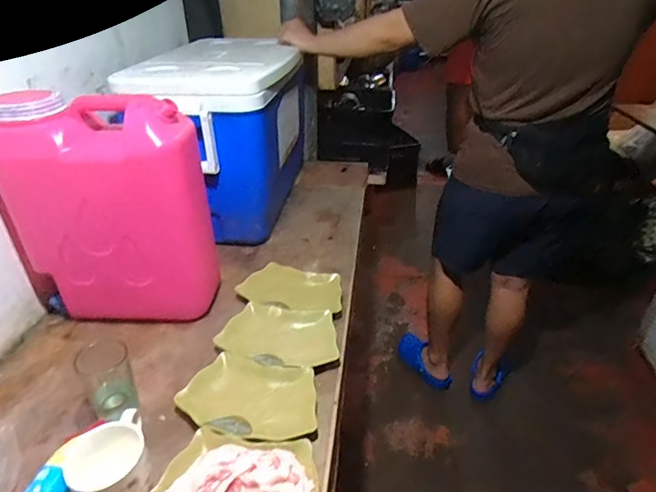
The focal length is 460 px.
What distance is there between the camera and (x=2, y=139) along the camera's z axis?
70.6 centimetres

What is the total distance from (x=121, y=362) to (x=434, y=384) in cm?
128.5

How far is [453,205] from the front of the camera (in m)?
1.328

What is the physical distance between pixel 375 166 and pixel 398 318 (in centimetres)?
65.2

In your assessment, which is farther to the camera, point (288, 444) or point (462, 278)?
point (462, 278)

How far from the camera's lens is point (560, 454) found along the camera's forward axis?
1642mm

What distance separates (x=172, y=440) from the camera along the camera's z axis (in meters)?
0.691

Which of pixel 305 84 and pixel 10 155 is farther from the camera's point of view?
pixel 305 84

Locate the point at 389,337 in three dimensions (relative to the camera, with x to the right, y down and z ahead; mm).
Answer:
(256, 381, 1893)

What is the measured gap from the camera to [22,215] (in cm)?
76.0

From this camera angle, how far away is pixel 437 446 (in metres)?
1.521

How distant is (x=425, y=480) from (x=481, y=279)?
67.4cm

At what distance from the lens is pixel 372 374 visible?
1692 mm

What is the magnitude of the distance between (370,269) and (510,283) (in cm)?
96.7

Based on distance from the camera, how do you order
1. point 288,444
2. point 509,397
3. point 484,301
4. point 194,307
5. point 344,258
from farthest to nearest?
point 509,397 > point 484,301 > point 344,258 > point 194,307 > point 288,444

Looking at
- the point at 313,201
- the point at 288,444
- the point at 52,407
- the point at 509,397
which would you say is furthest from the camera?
the point at 509,397

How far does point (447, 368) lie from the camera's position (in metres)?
1.655

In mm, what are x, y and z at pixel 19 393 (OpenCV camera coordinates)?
(-518, 247, 766)

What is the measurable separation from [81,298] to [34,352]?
0.424ft

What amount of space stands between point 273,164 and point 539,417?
1.370m

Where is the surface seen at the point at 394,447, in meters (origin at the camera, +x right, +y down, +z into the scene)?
(0.219, 0.662, 1.495)

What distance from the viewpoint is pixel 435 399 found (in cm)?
171.1

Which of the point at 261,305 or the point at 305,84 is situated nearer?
the point at 261,305
